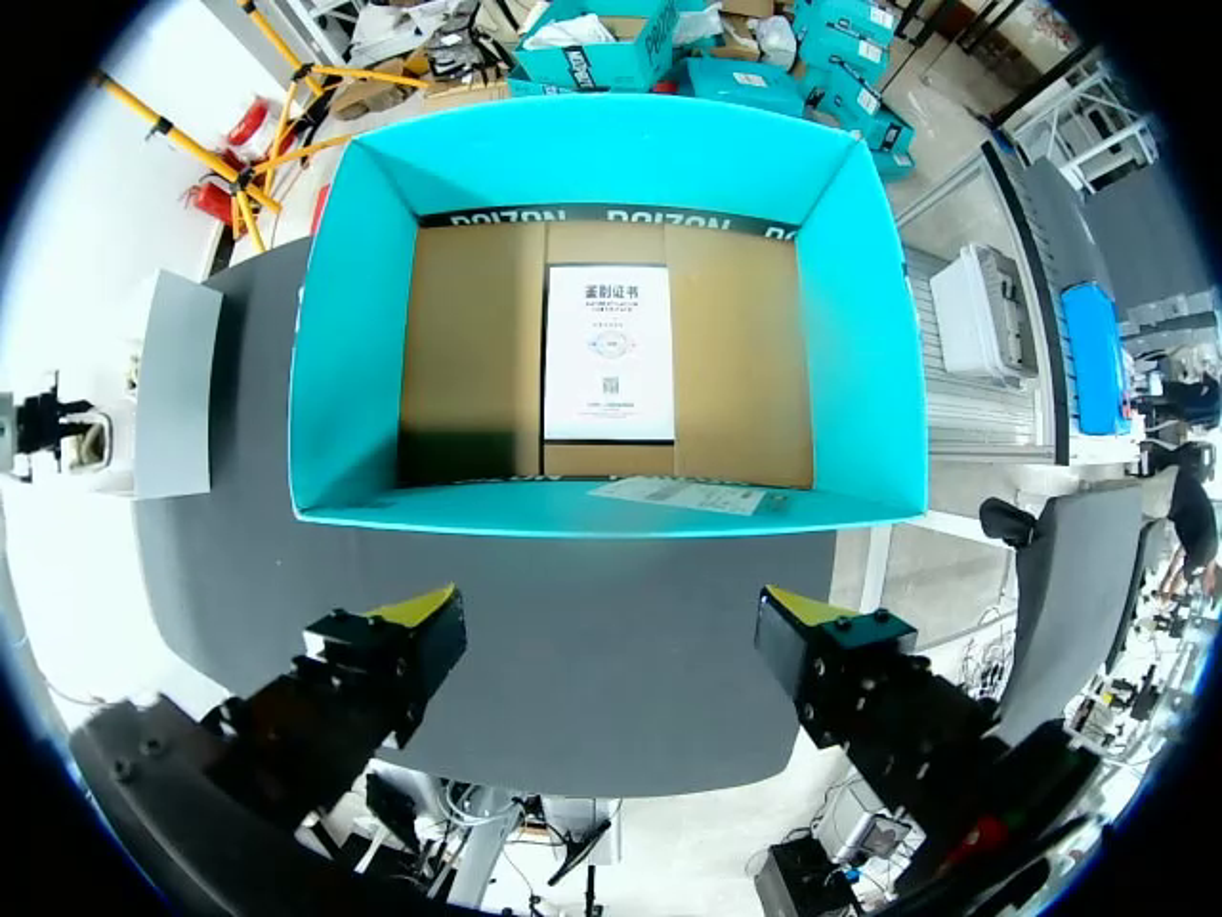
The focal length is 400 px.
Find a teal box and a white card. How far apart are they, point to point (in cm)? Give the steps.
Teal box: pixel (417, 172), depth ≈ 24.7 cm
White card: pixel (608, 362), depth ≈ 34.6 cm
Offset in the image plane ≈ 22.5 cm
Depth offset = 34.6 - 24.7 = 9.9 cm
Distance = √(offset in the image plane² + depth offset²) = √(22.5² + 9.9²) = 24.6 cm
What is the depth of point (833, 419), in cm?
30.9
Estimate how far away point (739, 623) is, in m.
0.355
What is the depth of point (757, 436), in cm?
34.7
